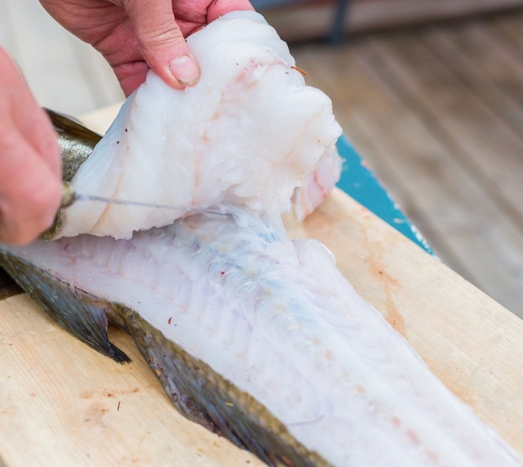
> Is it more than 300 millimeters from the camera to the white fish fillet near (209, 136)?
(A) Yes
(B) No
(A) Yes
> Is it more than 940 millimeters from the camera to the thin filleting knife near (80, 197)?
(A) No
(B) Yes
(A) No
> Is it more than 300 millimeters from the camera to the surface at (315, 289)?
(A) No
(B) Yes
(B) Yes
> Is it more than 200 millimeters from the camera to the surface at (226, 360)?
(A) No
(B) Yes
(B) Yes
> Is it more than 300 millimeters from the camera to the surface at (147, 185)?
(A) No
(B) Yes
(B) Yes
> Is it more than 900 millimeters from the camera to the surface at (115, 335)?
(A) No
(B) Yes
(A) No
